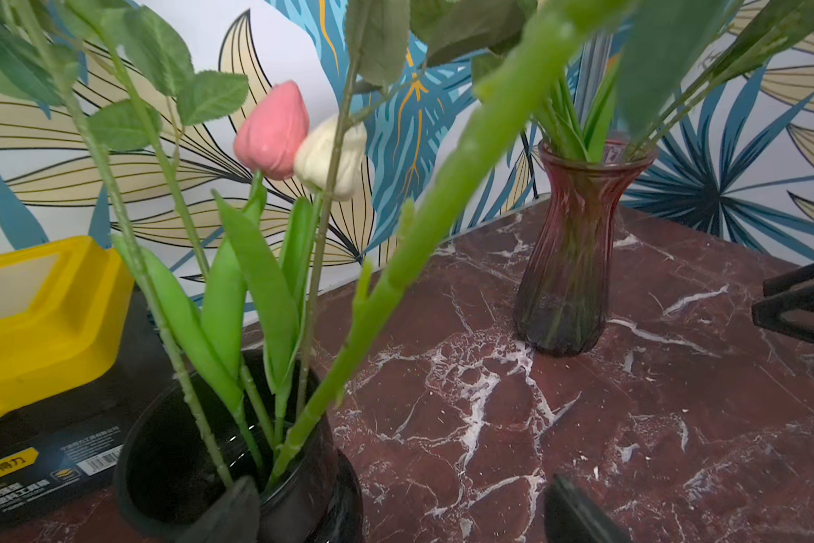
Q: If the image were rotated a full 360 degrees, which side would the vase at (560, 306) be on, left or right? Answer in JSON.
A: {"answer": "right"}
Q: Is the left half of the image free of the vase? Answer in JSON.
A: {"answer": "yes"}
